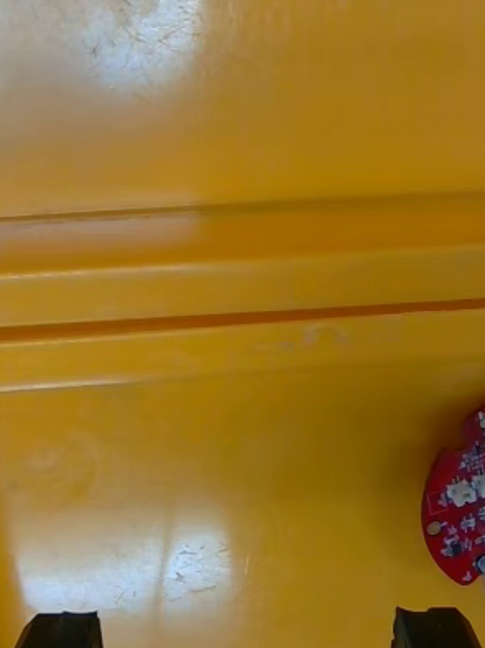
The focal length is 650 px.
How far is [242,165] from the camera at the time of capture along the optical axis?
0.727ft

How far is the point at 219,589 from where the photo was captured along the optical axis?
27.7 cm

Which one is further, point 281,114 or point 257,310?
point 281,114

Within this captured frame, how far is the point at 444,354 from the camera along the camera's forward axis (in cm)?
17.9

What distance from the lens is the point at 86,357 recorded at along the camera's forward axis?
17.8 centimetres

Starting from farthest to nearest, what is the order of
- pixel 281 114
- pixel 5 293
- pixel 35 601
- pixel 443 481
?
pixel 35 601
pixel 443 481
pixel 281 114
pixel 5 293

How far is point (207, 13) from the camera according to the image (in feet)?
0.678

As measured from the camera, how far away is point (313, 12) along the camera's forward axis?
20.7 centimetres

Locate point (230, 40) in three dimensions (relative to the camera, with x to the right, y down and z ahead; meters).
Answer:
(-0.004, -0.092, 0.209)

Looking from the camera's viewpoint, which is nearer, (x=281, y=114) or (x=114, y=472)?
(x=281, y=114)

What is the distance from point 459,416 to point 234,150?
0.135m

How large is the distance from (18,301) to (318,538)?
0.539 feet

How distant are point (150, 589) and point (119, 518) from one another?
0.038 meters

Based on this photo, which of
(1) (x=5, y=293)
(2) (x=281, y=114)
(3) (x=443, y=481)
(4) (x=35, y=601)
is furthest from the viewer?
(4) (x=35, y=601)

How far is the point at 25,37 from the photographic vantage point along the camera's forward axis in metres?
0.208

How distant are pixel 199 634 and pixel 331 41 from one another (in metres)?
0.245

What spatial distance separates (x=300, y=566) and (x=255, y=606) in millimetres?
28

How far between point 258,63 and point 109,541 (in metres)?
0.194

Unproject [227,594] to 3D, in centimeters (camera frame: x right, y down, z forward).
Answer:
(-0.6, 11.7, 27.8)

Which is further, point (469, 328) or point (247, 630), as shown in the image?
point (247, 630)

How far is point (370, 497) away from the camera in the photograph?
265 millimetres

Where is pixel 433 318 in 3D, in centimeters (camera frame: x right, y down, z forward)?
(5.2, -0.2, 17.5)

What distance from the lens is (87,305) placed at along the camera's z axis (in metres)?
0.173
